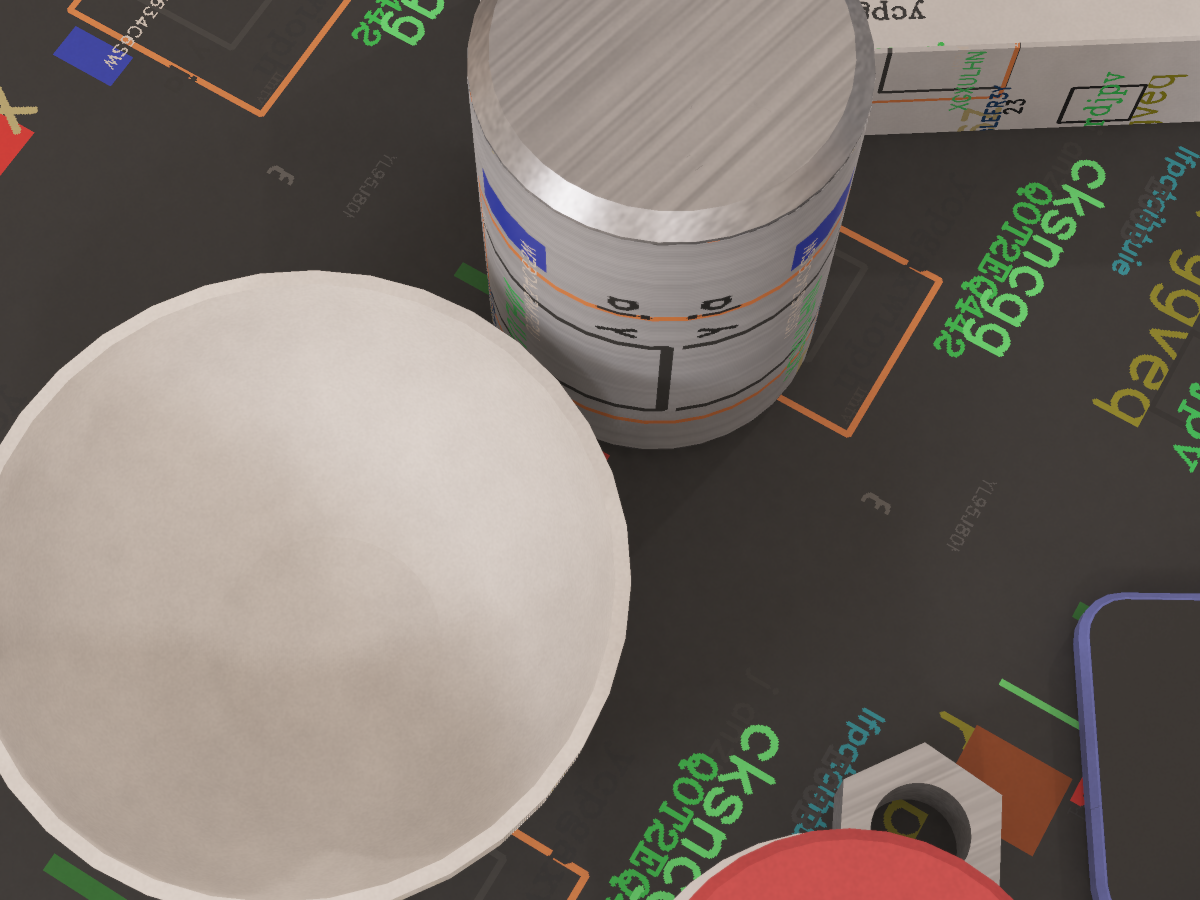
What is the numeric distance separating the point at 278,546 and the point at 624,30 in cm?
14.3

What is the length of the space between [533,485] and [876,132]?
129mm

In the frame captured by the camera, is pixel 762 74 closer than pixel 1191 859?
Yes

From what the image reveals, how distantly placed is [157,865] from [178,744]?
42 mm

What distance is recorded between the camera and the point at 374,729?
42.8 cm

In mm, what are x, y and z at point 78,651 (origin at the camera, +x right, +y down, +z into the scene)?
(-107, 41, 417)

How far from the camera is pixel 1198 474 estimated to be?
454 millimetres

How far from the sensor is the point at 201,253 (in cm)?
47.2

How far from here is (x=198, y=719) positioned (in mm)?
427

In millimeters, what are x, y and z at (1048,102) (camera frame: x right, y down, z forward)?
(104, -81, 473)

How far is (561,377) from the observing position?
0.428 meters

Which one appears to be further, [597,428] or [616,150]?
[597,428]

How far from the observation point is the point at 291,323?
1.379 ft

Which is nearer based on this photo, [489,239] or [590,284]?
[590,284]

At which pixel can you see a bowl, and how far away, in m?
(302, 592), 0.439 m

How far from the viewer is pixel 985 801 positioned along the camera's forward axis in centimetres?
41.0

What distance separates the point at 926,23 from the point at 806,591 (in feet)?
0.421

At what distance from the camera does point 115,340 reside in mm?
403
